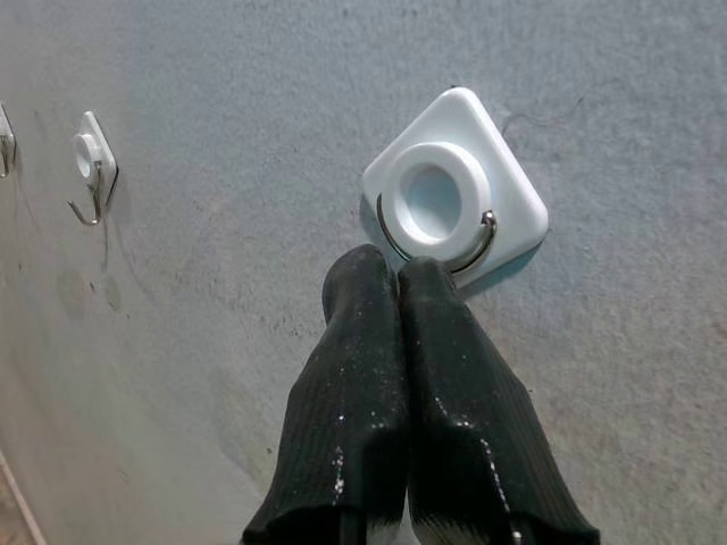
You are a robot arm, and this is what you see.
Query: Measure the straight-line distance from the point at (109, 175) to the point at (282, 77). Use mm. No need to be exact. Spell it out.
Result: One hundred ninety-three millimetres.
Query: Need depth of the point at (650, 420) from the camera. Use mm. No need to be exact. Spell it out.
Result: One hundred fourteen millimetres.
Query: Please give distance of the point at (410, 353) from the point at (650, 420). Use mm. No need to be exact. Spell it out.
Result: Eighty-three millimetres.
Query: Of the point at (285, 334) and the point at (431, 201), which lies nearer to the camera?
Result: The point at (431, 201).
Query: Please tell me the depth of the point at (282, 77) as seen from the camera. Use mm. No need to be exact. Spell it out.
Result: One hundred seventy-eight millimetres.
